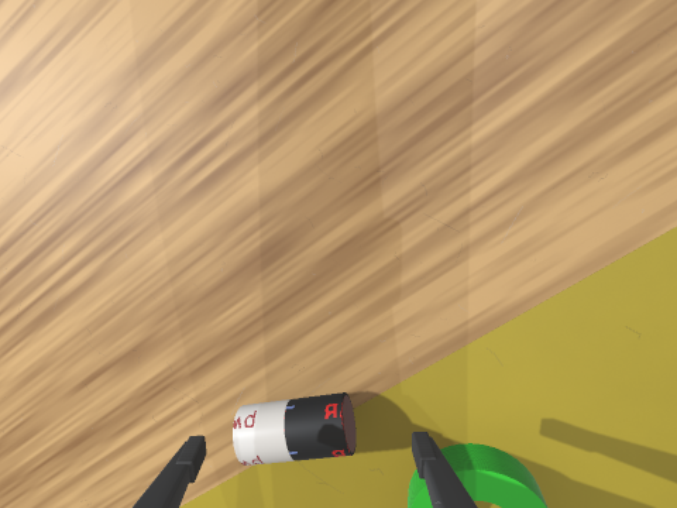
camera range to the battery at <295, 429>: 7.2 in
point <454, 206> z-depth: 7.2 in
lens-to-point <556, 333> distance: 7.3 in
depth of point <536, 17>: 6.7 in
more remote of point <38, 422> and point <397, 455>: Point <38, 422>
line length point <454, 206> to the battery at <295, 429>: 4.5 in
